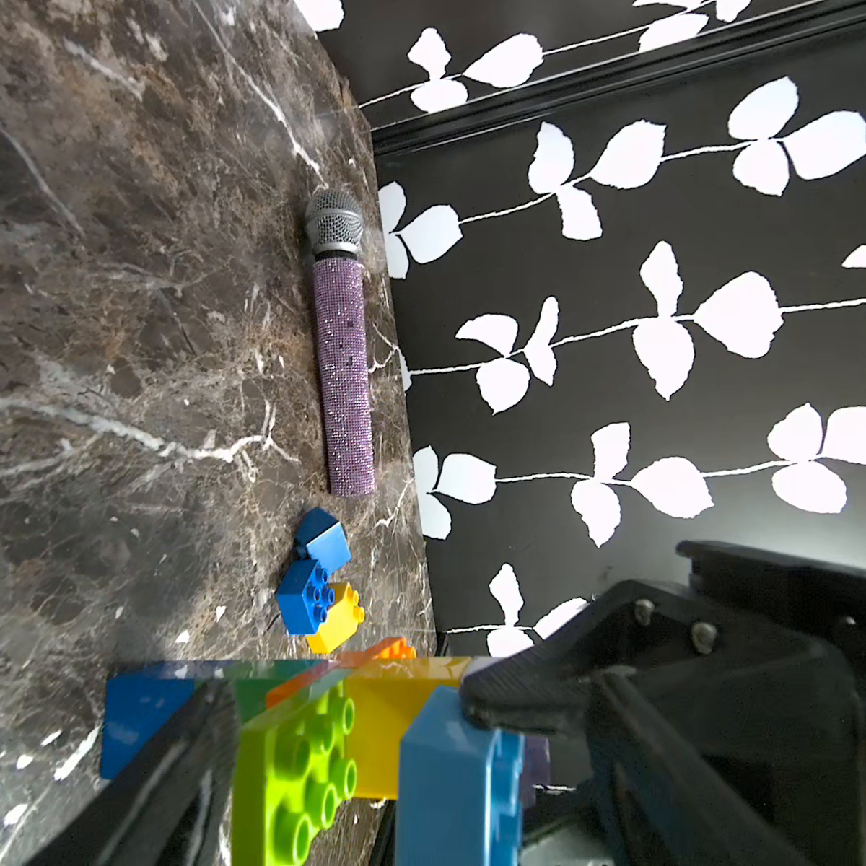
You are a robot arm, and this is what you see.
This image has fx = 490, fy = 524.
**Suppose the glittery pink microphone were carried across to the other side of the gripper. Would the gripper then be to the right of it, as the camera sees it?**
No

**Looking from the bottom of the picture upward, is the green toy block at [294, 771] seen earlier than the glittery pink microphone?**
Yes

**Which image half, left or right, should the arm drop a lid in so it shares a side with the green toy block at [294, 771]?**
Left

